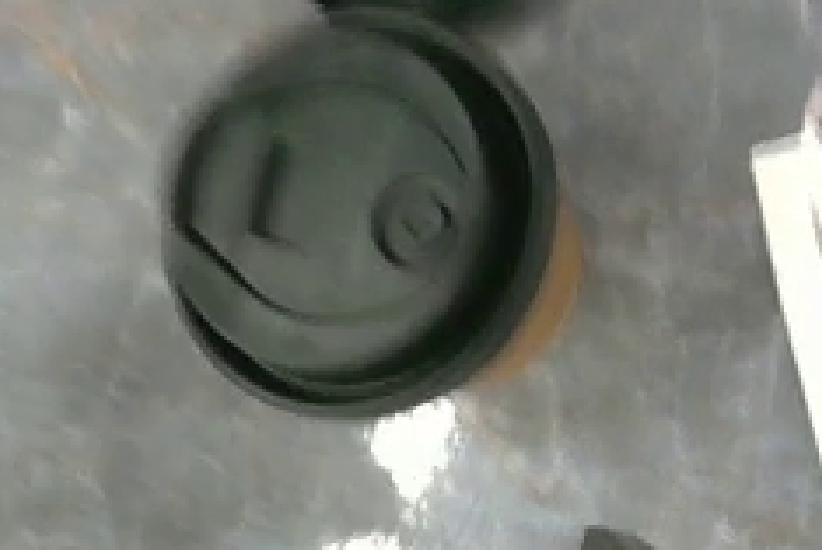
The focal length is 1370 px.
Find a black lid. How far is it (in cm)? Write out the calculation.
Location: (365, 183)
Edges: (229, 85), (496, 353)
Apparent span = sqrt((496 - 229)^2 + (353 - 85)^2) = 378 px
True span: about 8.1 cm
Distance = focal length * true span / apparent span = 1370 * 8.1 / 378 = 29.4 cm
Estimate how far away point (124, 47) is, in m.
0.433
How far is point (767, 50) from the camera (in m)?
0.351
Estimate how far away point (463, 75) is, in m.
0.279
